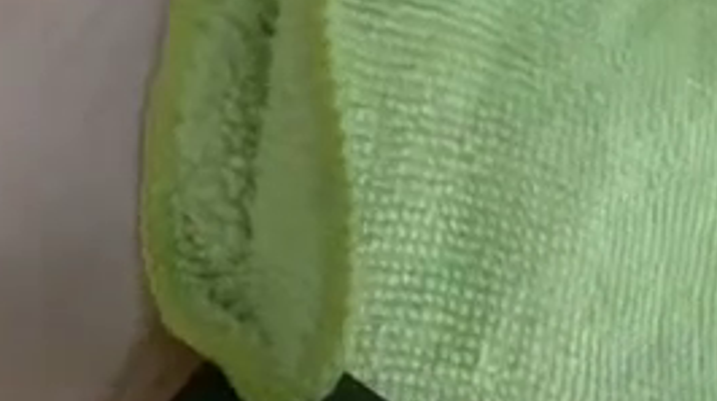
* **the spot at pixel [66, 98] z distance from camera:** 10cm.
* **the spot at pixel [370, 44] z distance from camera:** 12cm.
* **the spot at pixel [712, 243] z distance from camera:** 14cm.
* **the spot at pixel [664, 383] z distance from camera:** 13cm.
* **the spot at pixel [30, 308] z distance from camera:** 9cm.
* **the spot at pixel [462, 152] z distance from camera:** 12cm.
